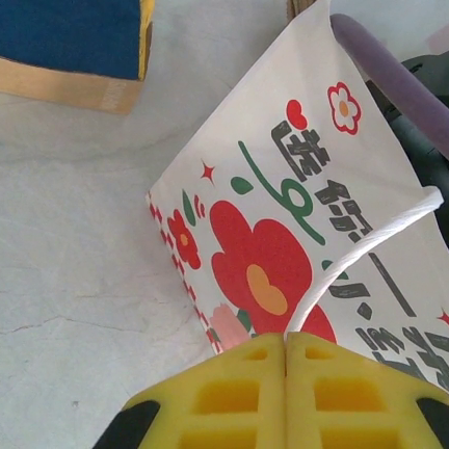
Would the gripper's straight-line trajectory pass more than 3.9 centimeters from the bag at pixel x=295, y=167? No.
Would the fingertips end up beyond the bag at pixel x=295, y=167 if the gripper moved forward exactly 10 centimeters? Yes.
